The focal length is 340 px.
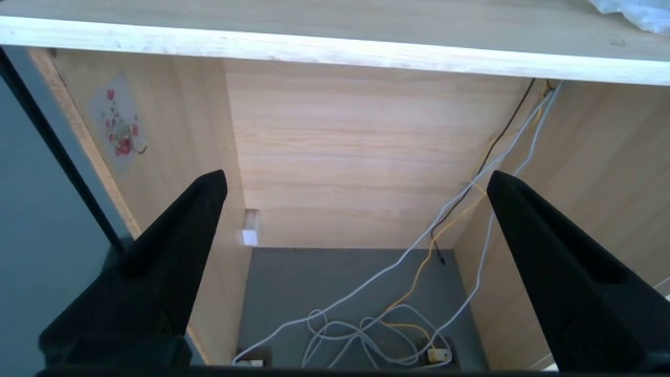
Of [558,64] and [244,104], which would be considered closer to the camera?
[558,64]

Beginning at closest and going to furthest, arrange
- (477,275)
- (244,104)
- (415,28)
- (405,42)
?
(405,42)
(415,28)
(244,104)
(477,275)

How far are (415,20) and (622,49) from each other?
0.465 ft

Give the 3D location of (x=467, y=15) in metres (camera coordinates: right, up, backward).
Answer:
(0.107, 0.151, -0.291)

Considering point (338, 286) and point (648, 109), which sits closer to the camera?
point (648, 109)

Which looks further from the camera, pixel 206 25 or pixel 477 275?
pixel 477 275

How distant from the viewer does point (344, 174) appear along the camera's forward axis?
1.02 metres

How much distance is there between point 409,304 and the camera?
116.8cm

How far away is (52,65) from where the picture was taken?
0.25 m

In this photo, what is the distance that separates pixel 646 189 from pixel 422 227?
659 mm

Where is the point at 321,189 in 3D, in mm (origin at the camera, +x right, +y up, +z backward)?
(-47, 25, -1055)

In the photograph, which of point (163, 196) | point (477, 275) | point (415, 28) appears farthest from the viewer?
point (477, 275)

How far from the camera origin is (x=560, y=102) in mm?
804

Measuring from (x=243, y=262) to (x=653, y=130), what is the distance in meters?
1.02

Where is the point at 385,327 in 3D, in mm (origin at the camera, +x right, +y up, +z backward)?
(151, -409, -1118)

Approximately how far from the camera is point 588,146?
73.5 centimetres

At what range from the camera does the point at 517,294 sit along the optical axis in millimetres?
953

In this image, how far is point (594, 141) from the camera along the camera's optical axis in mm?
723

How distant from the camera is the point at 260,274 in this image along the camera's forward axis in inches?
46.91

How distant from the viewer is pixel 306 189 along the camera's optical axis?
41.36 inches

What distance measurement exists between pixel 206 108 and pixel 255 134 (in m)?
0.25

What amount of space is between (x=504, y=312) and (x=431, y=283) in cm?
25.9

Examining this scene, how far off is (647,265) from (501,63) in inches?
24.10
